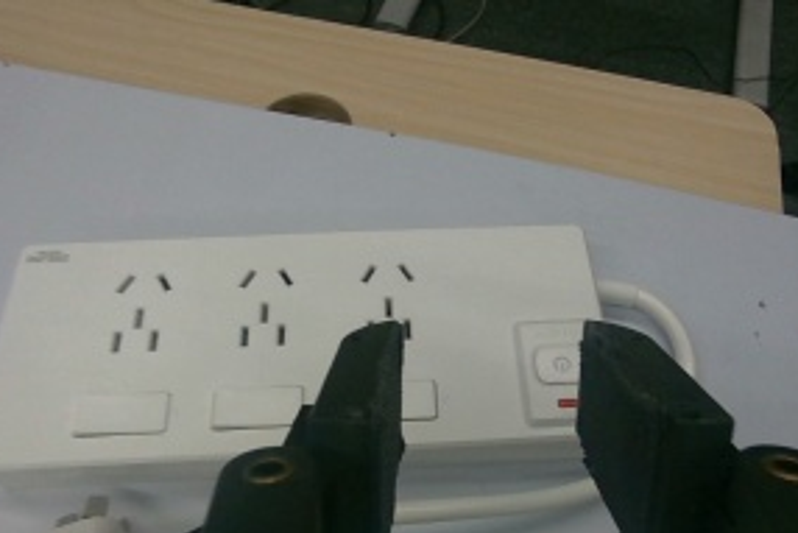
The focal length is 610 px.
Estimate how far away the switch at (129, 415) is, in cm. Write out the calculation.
True size ≈ 3.0 cm
Edges: (73, 415), (166, 415)
Apparent size = 166 - 73 = 93 px
Distance from the camera = focal length × true size / apparent size = 610 × 3.0 / 93 = 19.7 cm
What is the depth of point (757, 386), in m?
0.238
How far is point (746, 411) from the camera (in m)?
0.233
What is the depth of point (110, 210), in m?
0.266
